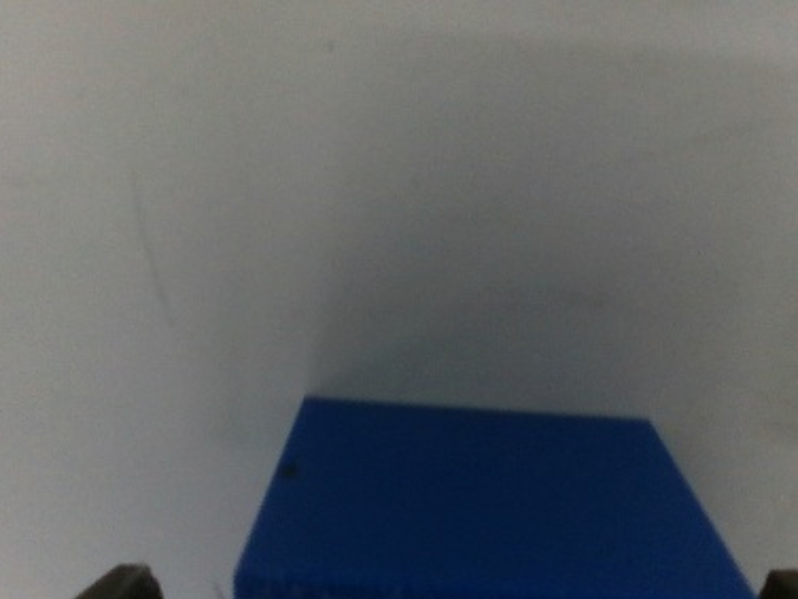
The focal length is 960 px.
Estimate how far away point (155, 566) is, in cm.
15.7
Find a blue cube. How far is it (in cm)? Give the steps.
Location: (493, 561)
Opposite edges: (234, 582), (746, 582)
Size in pixels = 746 - 234 = 512 px
Actual size ≈ 5.4 cm
Distance = focal length · actual size / size in pixels = 960 · 5.4 / 512 = 10.1 cm
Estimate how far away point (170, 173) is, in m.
0.138
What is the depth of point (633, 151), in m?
0.134
